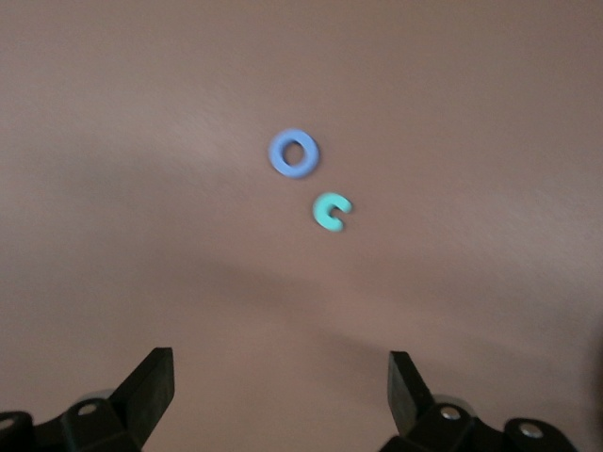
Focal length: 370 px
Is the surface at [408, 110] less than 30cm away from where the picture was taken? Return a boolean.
True
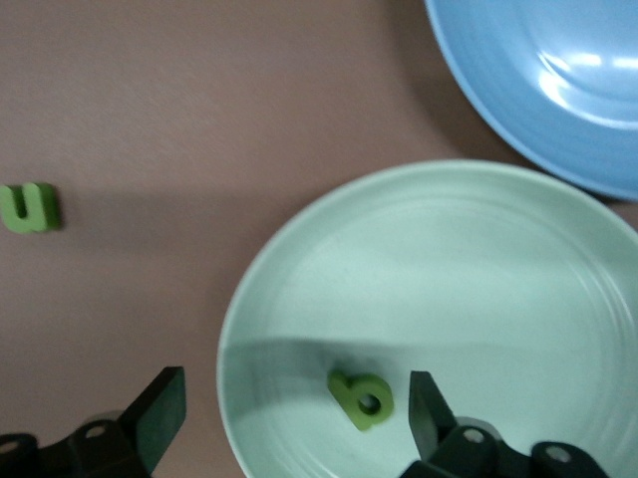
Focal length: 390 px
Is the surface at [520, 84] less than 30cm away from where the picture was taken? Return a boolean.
True
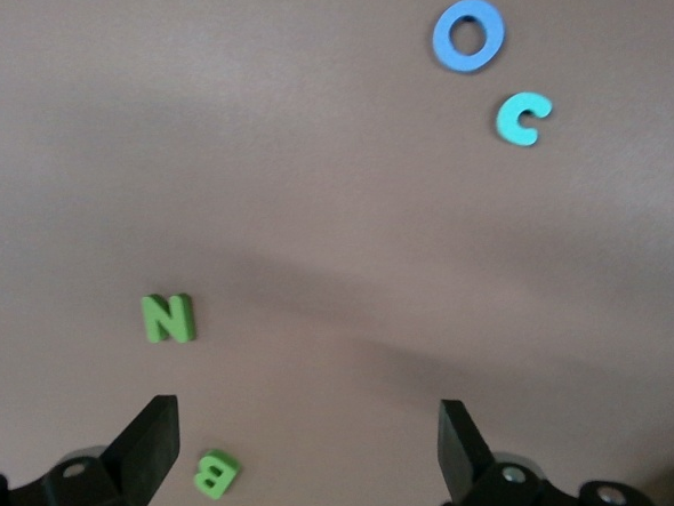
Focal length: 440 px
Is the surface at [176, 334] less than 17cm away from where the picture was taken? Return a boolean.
False
